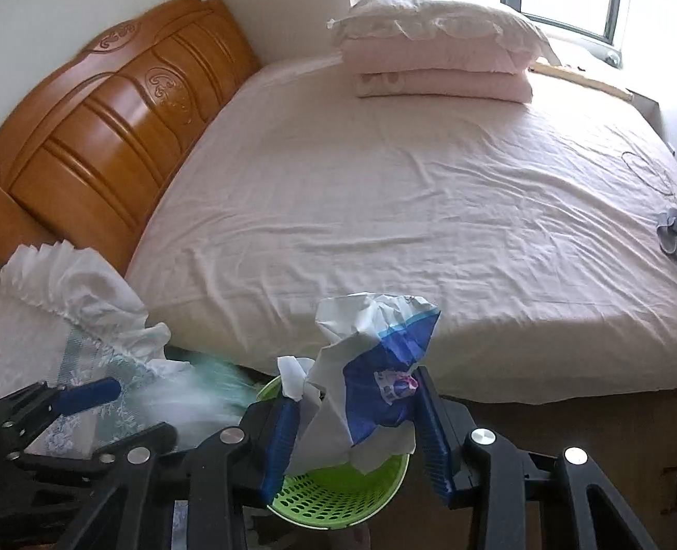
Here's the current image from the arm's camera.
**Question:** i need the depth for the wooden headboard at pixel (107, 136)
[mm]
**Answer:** 656 millimeters.

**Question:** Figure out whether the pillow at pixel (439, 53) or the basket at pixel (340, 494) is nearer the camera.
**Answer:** The basket.

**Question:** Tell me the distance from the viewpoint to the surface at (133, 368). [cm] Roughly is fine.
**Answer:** 35 centimeters.

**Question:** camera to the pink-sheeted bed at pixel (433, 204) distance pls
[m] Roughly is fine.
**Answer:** 0.67 meters.

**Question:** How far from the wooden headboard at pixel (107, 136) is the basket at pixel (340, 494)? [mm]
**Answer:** 1072 millimeters.

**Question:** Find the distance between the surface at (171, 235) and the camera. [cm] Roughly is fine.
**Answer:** 77 centimeters.

